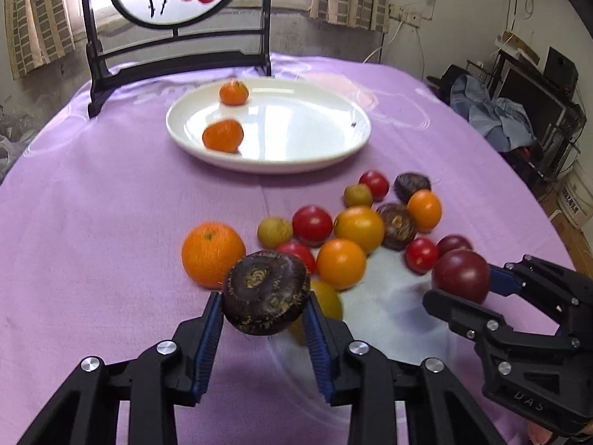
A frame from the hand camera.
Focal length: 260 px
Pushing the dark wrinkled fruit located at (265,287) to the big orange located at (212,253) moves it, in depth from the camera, farther
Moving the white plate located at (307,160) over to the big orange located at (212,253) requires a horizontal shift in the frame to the left.
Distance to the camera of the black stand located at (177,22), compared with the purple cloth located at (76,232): farther.
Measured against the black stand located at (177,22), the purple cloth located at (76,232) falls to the left in the image.
